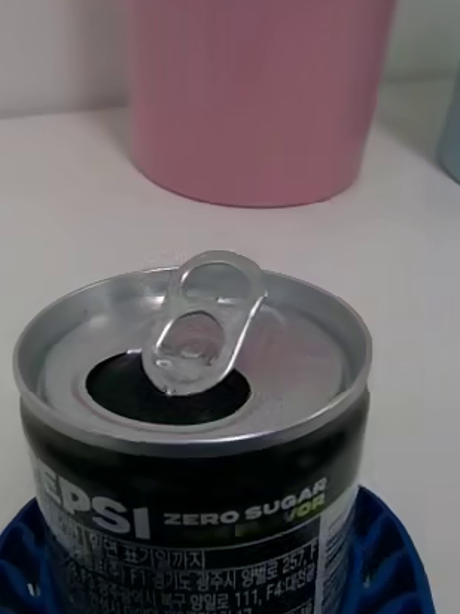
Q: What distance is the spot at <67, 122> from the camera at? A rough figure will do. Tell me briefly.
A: Approximately 16 inches.
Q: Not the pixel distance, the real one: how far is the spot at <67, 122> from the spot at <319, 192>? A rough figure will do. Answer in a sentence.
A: That's roughly 8 inches.
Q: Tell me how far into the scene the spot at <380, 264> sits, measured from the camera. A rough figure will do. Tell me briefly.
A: Around 12 inches.
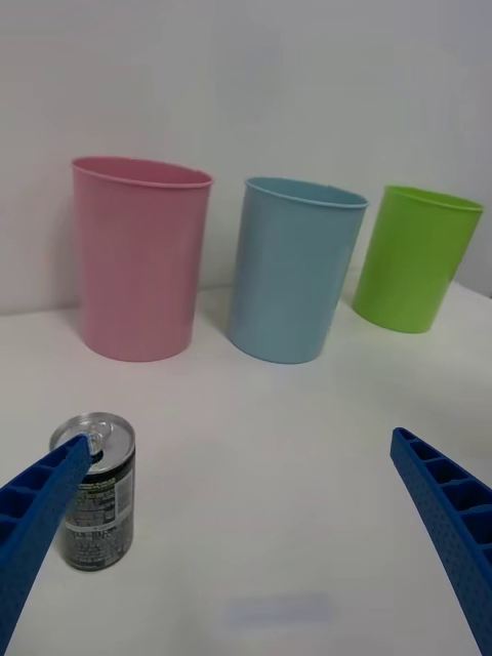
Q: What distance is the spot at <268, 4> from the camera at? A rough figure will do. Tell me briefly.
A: Approximately 22 inches.
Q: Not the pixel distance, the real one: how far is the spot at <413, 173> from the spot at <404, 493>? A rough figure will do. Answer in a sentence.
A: That's roughly 28 inches.
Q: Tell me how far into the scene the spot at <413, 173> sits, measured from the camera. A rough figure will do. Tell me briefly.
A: Around 34 inches.
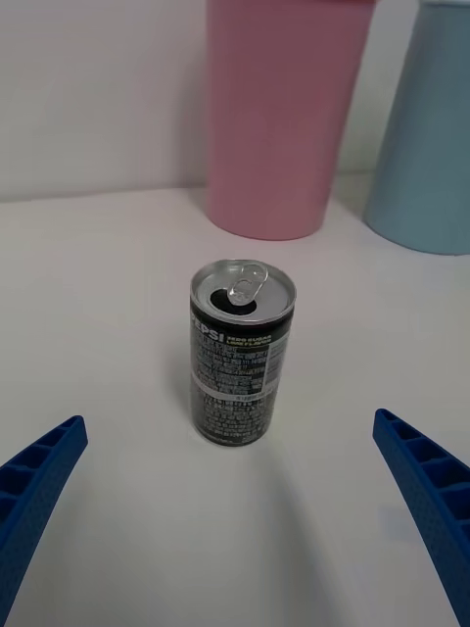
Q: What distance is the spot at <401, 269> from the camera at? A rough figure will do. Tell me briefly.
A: Approximately 16 inches.
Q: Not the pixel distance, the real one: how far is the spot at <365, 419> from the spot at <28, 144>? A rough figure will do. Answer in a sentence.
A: That's roughly 19 inches.
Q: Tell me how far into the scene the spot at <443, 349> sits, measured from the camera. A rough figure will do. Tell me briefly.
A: Around 12 inches.
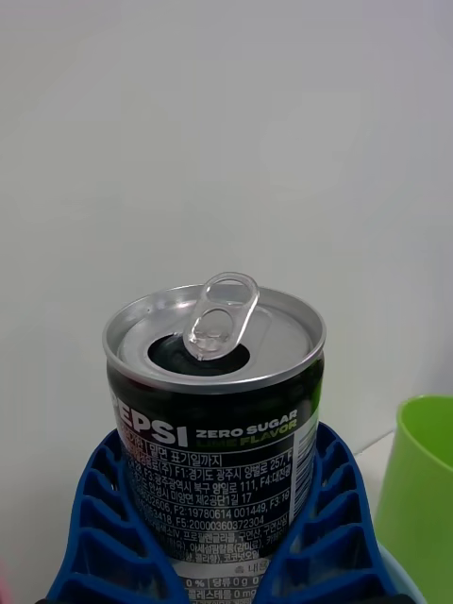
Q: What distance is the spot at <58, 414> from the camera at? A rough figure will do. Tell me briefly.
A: Approximately 11 inches.
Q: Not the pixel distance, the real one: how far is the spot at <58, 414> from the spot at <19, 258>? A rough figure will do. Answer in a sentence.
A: That's roughly 5 inches.
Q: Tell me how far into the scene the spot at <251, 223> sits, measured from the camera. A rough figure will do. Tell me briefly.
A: Around 13 inches.
